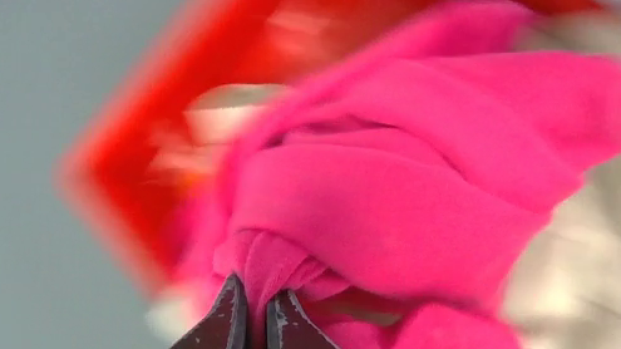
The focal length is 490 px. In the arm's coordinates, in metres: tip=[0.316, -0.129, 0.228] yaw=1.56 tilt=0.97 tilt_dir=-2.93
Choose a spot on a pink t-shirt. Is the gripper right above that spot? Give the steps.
Pink t-shirt: pixel (410, 190)
Spot straight below the gripper: (355, 264)
Gap right in the picture ≈ 0.045 m
Gap up in the picture ≈ 0.030 m
Picture right, in the arm's axes = (cos(yaw), sin(yaw)) = (cos(1.56), sin(1.56)) = (0.011, 1.000)
Picture up, in the arm's axes = (-sin(yaw), cos(yaw)) = (-1.000, 0.011)
Move = gap right * picture right + gap up * picture up = 0.045 * (0.011, 1.000) + 0.030 * (-1.000, 0.011) = (-0.030, 0.045) m
Target = tip + move = (0.316, -0.129) + (-0.030, 0.045) = (0.286, -0.084) m
Length of the move = sqrt((-0.030)^2 + 0.045^2) = 0.054 m
Lined up (within 0.02 m)? 0.054 >= 0.02, so no
